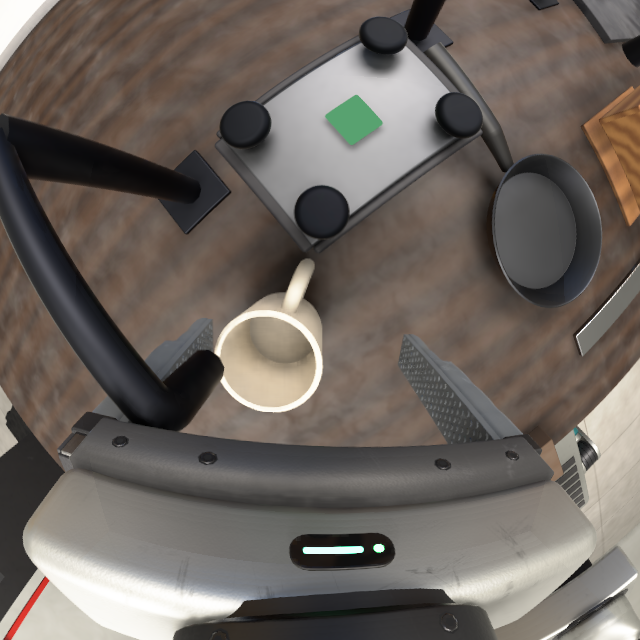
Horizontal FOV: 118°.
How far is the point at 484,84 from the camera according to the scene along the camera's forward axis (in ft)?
0.73

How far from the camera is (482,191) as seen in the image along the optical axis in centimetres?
25.3

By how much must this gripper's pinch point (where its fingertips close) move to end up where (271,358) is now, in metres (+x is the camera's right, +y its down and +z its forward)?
(-0.038, 0.021, 0.087)

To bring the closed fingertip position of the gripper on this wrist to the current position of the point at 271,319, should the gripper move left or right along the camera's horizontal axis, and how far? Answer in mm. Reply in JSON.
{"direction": "left", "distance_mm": 37}

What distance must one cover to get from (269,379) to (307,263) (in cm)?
10.6

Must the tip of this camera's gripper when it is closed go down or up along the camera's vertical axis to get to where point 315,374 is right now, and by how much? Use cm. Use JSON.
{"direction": "down", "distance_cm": 2.1}

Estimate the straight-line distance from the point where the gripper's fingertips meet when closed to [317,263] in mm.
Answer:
96

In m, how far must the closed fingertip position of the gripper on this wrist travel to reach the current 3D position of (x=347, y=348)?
0.10

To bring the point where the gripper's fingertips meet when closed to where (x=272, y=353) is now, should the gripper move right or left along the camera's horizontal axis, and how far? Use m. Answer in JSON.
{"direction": "left", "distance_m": 0.037}

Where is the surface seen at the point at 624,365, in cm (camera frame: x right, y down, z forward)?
(43.8, 6.5, 29.3)

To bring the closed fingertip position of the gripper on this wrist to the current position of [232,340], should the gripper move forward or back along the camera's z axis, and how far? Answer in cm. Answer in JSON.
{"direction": "forward", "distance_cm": 2.8}

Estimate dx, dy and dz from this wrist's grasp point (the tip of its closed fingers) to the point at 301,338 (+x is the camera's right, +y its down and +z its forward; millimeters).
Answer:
(-9, 1, 81)

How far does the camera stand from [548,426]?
0.32 metres

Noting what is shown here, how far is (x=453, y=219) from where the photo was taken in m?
0.26

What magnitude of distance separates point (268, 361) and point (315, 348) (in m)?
0.10

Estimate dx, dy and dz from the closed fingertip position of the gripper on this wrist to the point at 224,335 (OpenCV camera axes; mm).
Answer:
(-57, -5, -3)

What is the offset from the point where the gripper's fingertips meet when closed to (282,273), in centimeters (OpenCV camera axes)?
(-2.6, -5.8, 7.2)

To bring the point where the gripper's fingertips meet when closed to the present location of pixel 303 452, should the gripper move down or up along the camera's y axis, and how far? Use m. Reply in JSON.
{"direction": "down", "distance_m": 0.017}

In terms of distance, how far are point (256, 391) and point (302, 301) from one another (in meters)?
0.09

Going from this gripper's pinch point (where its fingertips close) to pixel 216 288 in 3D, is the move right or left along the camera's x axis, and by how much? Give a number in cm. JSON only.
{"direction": "left", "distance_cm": 9.1}
